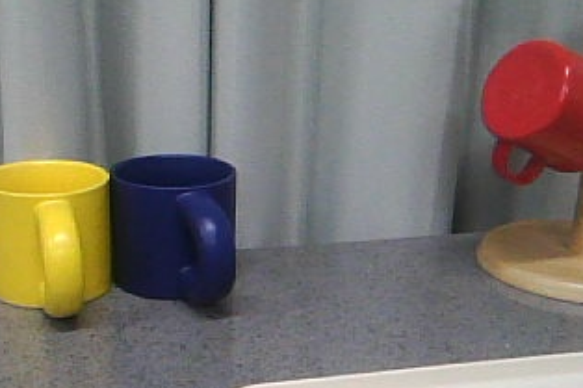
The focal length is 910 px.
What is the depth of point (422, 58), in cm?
67.9
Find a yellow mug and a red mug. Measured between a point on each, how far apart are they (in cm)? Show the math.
Yellow mug: at (45, 234), depth ≈ 56.7 cm
Red mug: at (554, 104), depth ≈ 55.5 cm
Difference across the image ≈ 32.0 cm
Depth difference = 56.7 - 55.5 = 1.2 cm
Straight-line distance = √(difference across the image² + depth difference²) = √(32.0² + 1.2²) = 32.0 cm
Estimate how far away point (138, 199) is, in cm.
60.3
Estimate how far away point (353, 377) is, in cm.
50.0
